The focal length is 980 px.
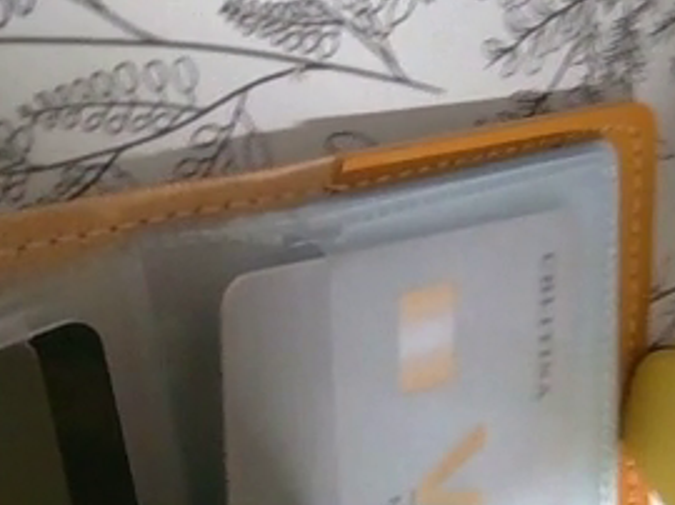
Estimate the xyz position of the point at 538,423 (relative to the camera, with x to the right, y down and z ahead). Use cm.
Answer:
(2.4, 2.1, 12.0)

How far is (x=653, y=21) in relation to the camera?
141 mm

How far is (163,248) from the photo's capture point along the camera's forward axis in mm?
84

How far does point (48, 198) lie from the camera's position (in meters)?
0.086

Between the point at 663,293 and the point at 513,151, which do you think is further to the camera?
the point at 663,293

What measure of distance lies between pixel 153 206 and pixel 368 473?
0.035 m

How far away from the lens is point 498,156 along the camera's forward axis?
120mm

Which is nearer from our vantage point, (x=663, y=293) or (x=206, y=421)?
(x=206, y=421)

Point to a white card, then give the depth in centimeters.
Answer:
(463,403), 11.0 centimeters

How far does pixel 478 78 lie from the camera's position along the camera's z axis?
0.120 m

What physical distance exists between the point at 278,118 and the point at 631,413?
0.075 m

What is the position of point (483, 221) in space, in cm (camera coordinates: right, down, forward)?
(1.6, -0.3, 10.9)

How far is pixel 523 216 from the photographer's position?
114mm

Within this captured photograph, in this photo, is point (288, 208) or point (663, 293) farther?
point (663, 293)

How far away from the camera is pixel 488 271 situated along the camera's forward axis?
0.111 m

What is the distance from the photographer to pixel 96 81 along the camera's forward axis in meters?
0.087

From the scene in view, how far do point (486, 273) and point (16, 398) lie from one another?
0.054 m
